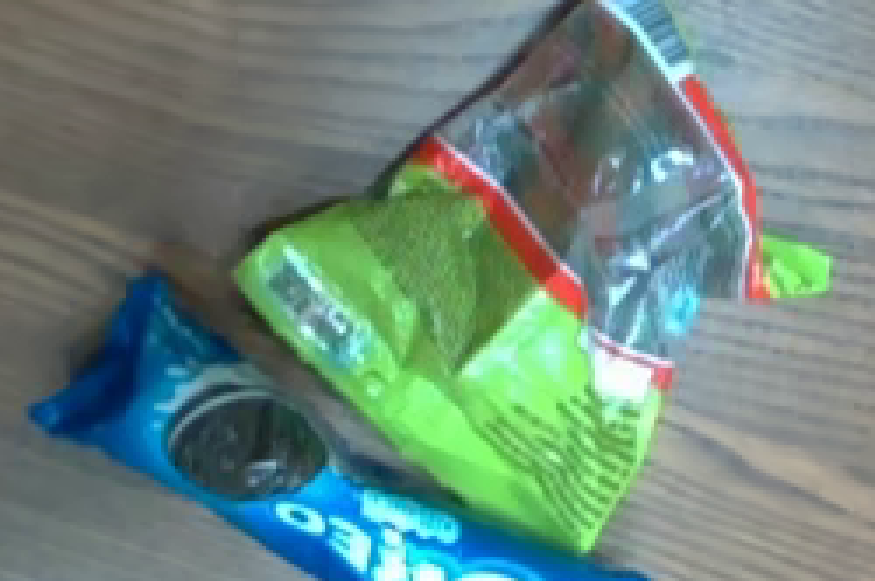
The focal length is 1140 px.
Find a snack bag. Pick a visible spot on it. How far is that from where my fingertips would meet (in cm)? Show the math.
Where the fingertips would meet: at (399, 549), depth ≈ 9.5 cm
Snack bag: at (488, 295), depth ≈ 34.5 cm
Ahead = object depth - fingertip depth = 34.5 - 9.5 = 25.0 cm
Right of the fingertips ≈ 2.4 cm
Down from the fingertips ≈ 1.1 cm
Distance = sqrt(ahead^2 + right^2 + down^2) = sqrt(25.0^2 + 2.4^2 + 1.1^2) = 25.1 cm
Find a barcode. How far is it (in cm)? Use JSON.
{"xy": [635, 1], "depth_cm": 35.6}
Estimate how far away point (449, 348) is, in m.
0.346
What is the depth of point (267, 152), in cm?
37.7
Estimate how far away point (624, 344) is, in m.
0.355
